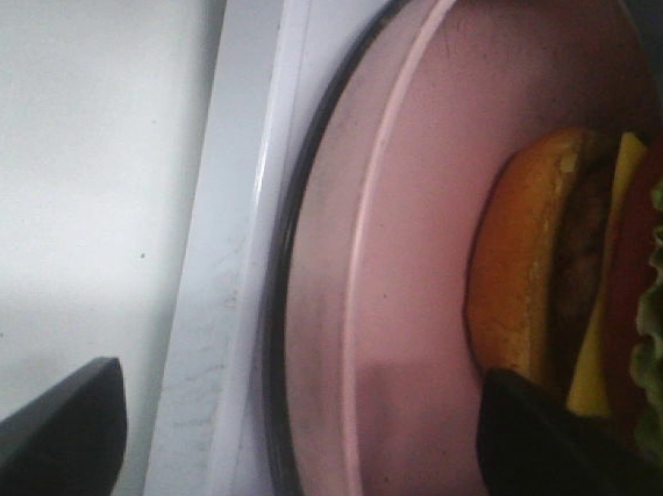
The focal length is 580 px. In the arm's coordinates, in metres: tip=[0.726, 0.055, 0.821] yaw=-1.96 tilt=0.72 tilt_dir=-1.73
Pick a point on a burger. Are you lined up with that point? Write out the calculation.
Burger: at (578, 299)
Spot straight below the gripper: (149, 319)
Error right in the picture ≈ 0.081 m
Error up in the picture ≈ 0.011 m
Picture right, in the arm's axes = (cos(yaw), sin(yaw)) = (cos(-1.96), sin(-1.96)) = (-0.379, -0.925)
Picture up, in the arm's axes = (-sin(yaw), cos(yaw)) = (0.925, -0.379)
Move = error right × picture right + error up × picture up = 0.081 × (-0.379, -0.925) + 0.011 × (0.925, -0.379) = (-0.021, -0.079) m
Goal = tip + move = (0.726, 0.055) + (-0.021, -0.079) = (0.705, -0.024) m
Distance to move = √((-0.021)² + (-0.079)²) = 0.082 m
Lined up (within 0.02 m)? 0.082 ≥ 0.02, so no
